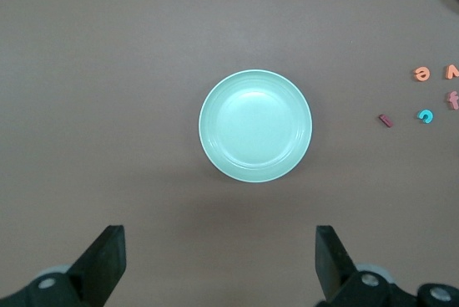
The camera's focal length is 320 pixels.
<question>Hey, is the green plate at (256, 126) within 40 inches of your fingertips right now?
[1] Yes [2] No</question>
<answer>[1] Yes</answer>
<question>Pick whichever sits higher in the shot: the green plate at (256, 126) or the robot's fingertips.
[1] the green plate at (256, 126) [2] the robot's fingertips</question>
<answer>[1] the green plate at (256, 126)</answer>
